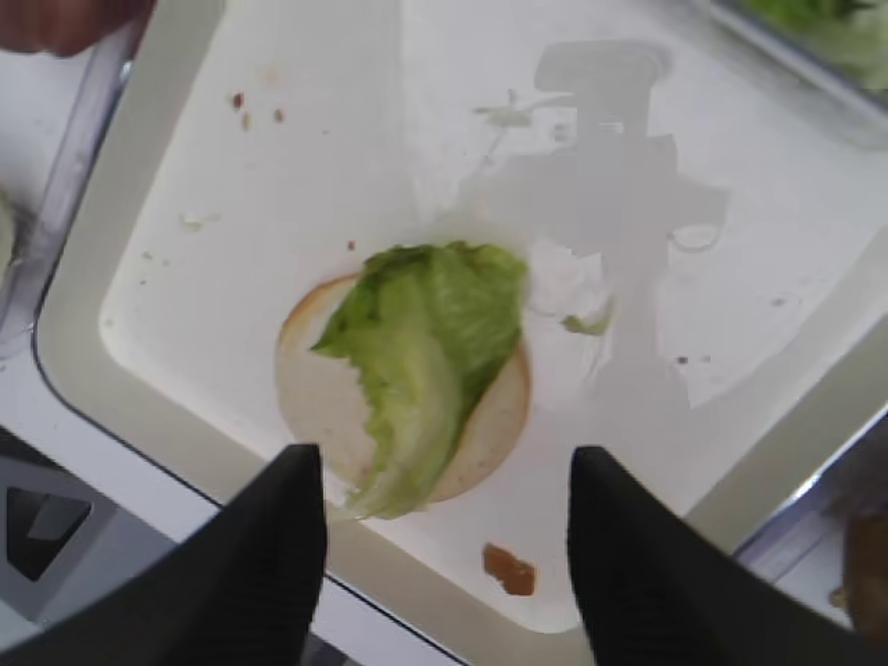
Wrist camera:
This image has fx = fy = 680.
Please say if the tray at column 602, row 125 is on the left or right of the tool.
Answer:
right
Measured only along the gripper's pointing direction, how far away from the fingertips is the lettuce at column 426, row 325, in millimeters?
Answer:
roughly 95 millimeters
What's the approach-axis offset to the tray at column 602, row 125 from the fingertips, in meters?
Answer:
roughly 0.121 meters
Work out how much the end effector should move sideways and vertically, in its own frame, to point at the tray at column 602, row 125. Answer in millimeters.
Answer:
50 millimeters to the right / 50 millimeters up
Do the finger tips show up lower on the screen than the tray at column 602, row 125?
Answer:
yes
